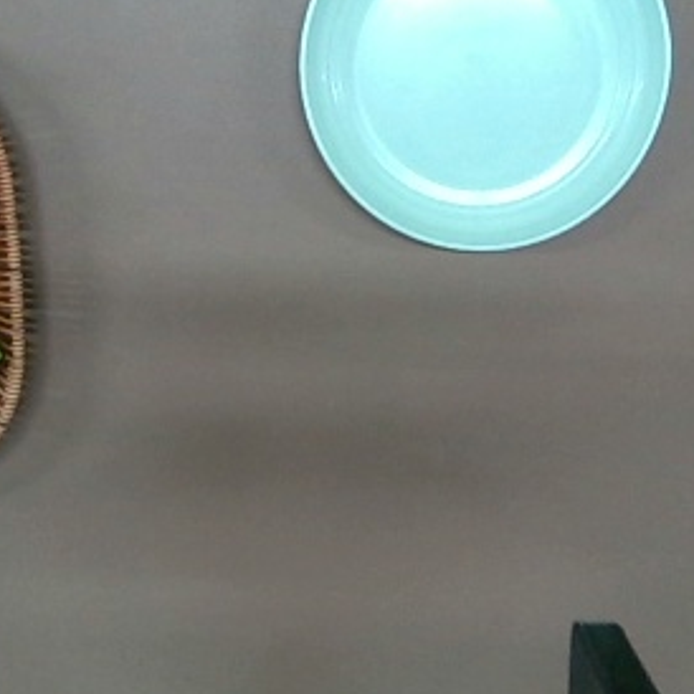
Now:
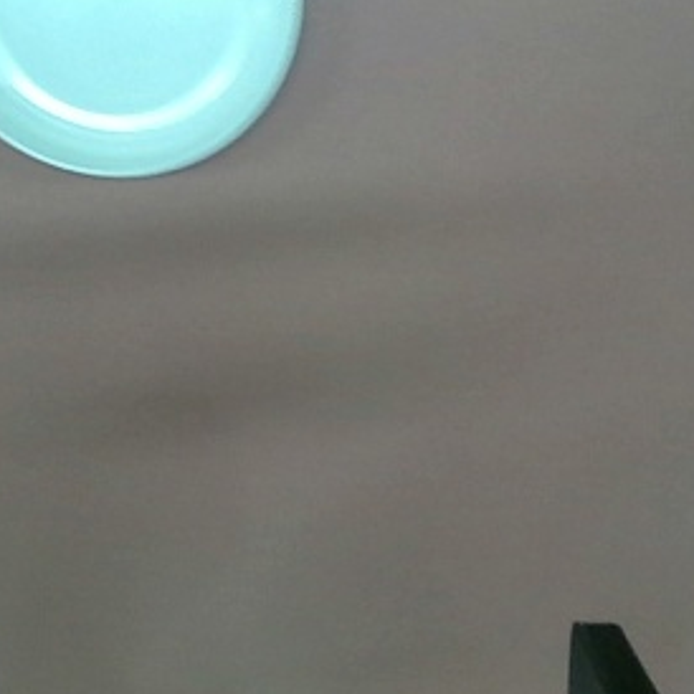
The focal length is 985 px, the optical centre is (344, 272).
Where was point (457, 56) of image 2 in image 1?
out of view
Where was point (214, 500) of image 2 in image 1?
[485, 587]
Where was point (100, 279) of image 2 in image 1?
[413, 348]
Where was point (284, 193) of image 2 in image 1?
[609, 285]
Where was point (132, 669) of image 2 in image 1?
out of view
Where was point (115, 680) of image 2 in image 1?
out of view
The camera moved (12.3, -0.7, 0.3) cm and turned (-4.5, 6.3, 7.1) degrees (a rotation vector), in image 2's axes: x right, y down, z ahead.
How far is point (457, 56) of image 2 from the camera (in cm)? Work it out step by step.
Same point in image 1: out of view, so can't triangulate
Estimated depth ≈ 57.3 cm
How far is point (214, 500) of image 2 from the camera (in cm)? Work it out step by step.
Same point in image 1: (485, 587)
Lens distortion: small
Corrected for the turn = (485, 587) rotated by (4.5, -6.3, -7.1) degrees = (406, 488)
Parallax in x = 406 - 214 = 192 px
Pixels from centre = 406 - 344 = 62 px
Depth = (focal length * move right - pixels from centre * move ahead) / parallax = (985 * 12.3 - 62 * 0.3) / 192 = (12115.5 - 18.6) / 192 = 12096.9 / 192 = 63.0 cm
